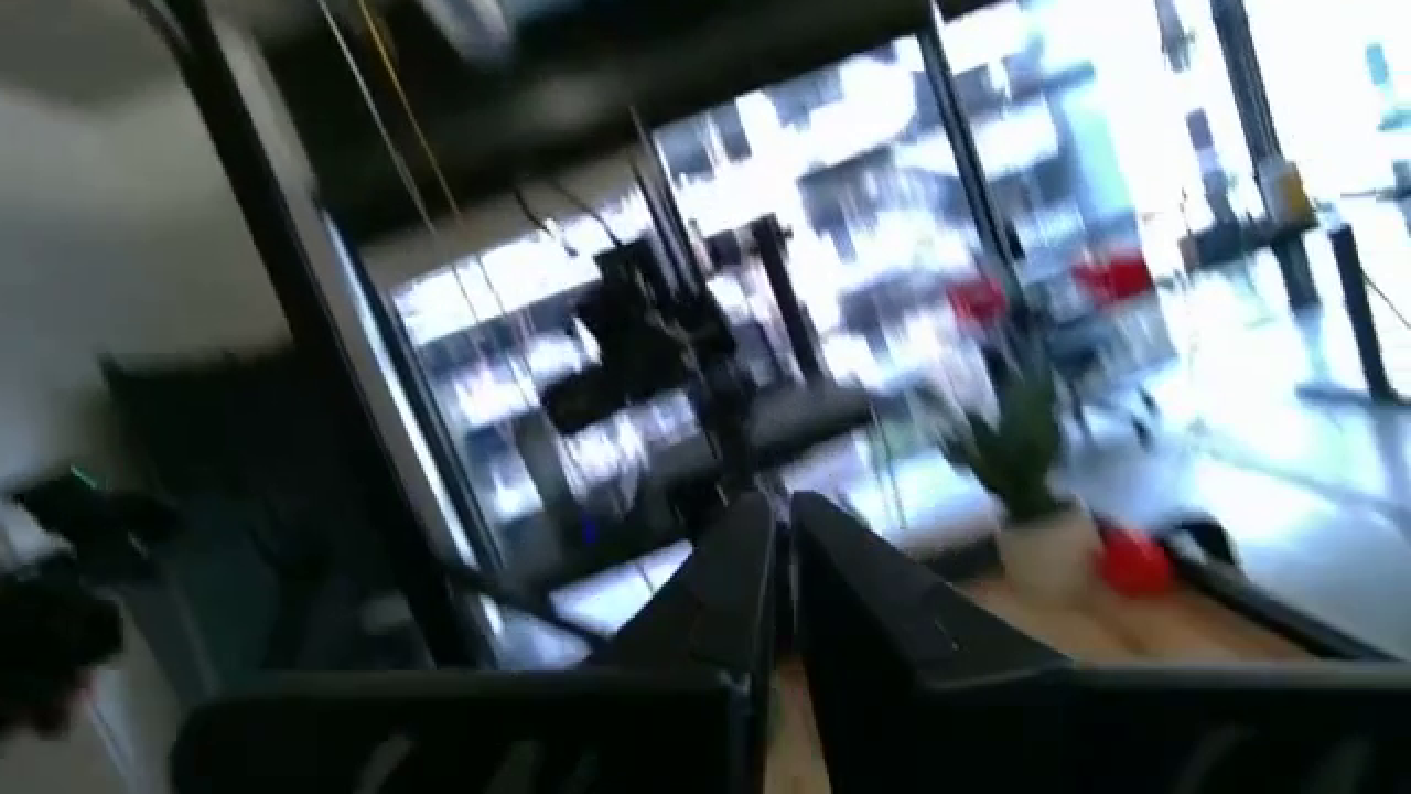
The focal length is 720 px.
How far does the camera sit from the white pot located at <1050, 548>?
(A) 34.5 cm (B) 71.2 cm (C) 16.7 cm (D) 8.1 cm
(B)
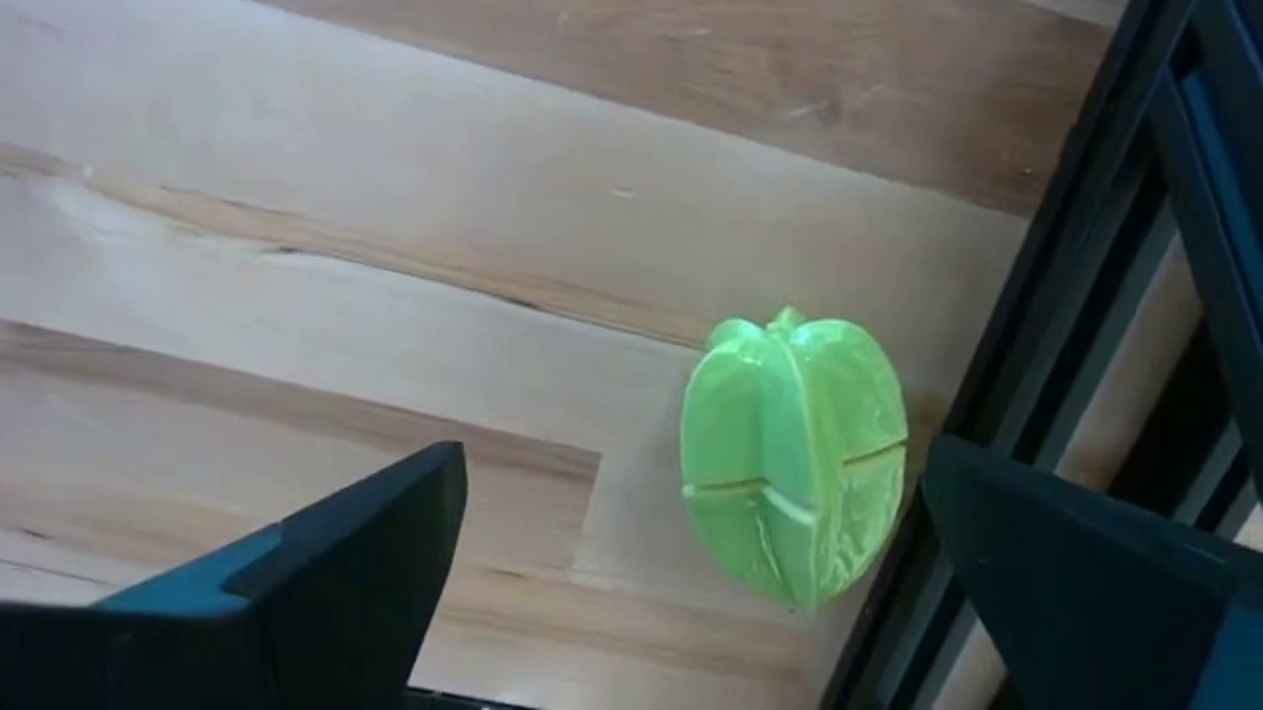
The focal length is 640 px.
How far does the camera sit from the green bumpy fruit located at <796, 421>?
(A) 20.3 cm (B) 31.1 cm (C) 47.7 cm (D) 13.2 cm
(D)
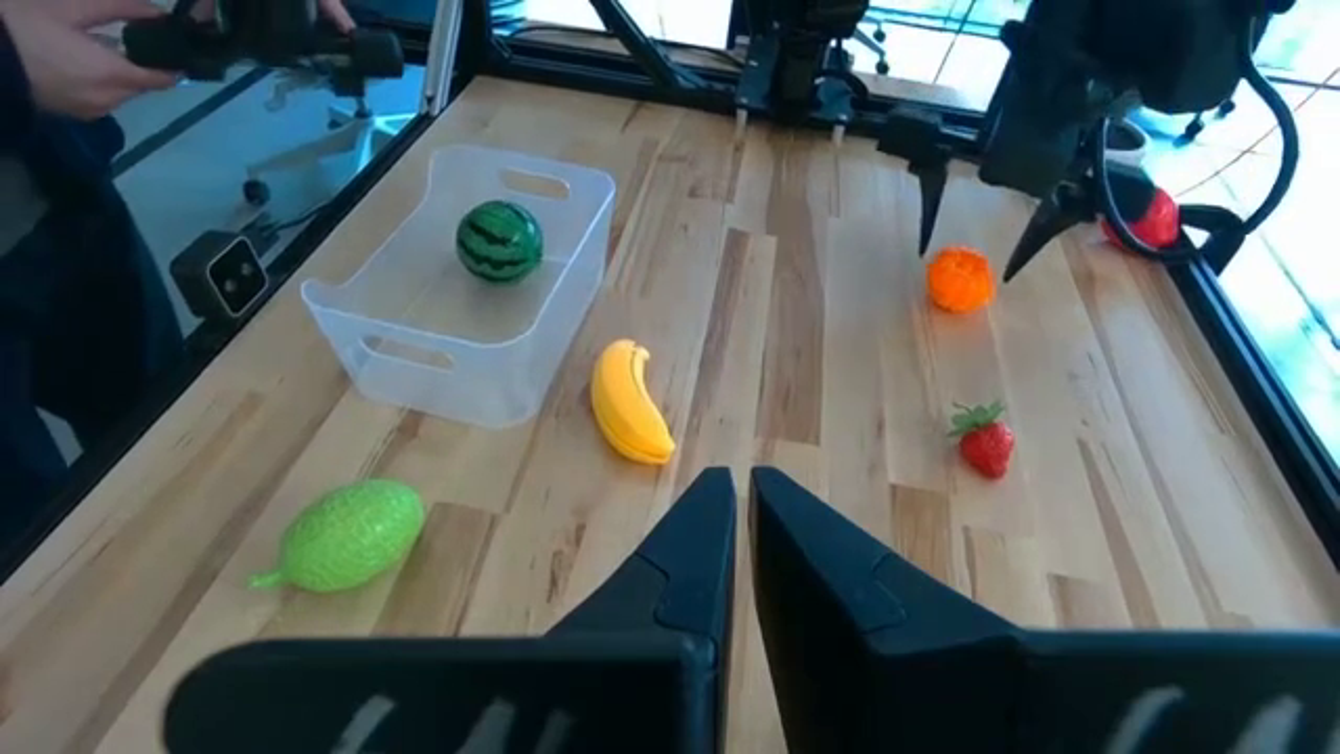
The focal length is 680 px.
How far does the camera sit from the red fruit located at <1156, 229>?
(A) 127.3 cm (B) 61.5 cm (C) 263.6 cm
(B)
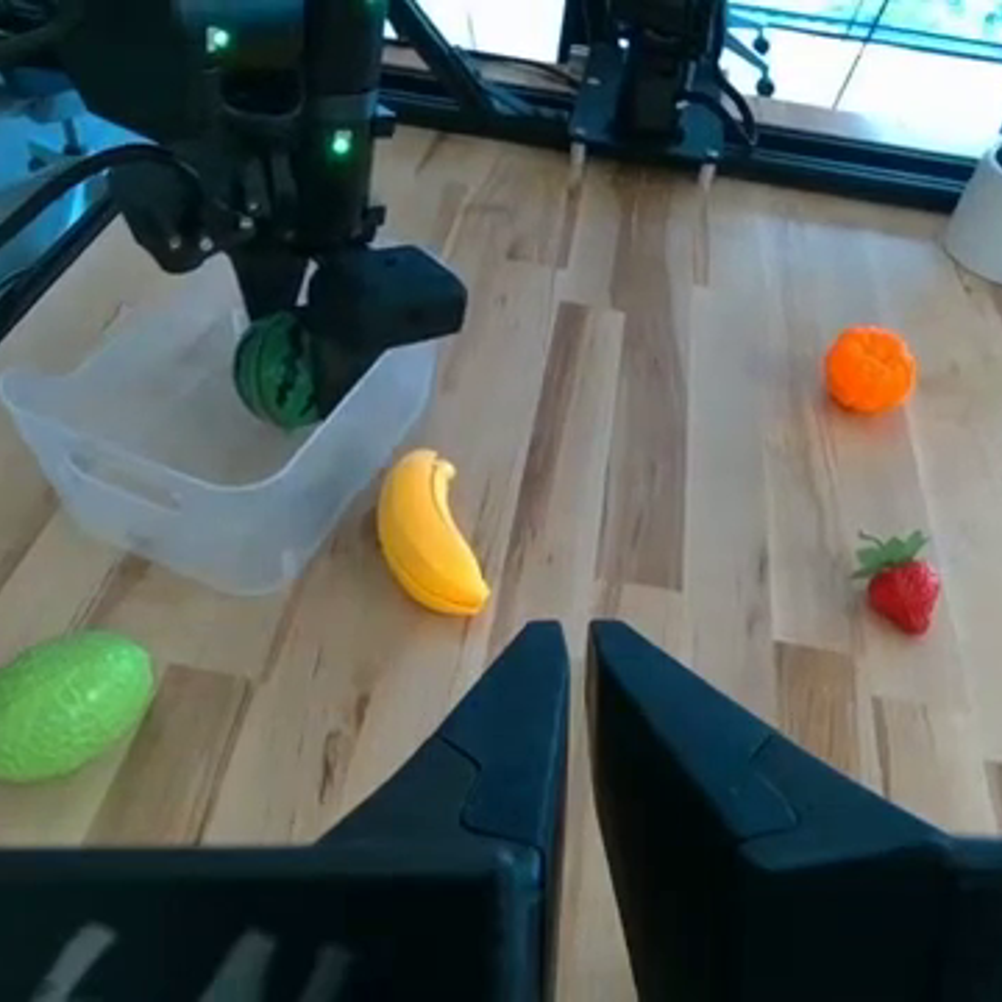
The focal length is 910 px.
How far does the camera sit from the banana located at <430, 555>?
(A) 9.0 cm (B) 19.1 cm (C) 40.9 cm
(C)
